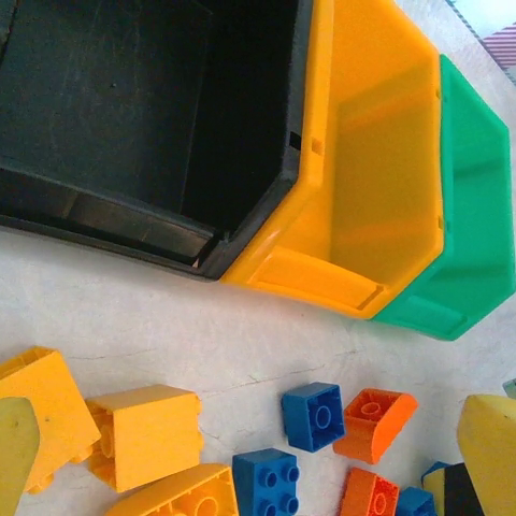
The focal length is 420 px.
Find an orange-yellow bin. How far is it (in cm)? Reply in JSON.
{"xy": [368, 161], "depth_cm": 29.5}
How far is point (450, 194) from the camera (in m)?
0.262
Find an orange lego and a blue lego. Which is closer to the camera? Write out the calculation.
Orange lego: pixel (370, 421), depth ≈ 27.4 cm
Blue lego: pixel (312, 415), depth ≈ 24.9 cm
Depths: 24.9 < 27.4
Closer to the camera: blue lego
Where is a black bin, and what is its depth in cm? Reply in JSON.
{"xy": [111, 118], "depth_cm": 20.9}
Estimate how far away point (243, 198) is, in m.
0.188
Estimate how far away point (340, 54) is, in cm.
27.9
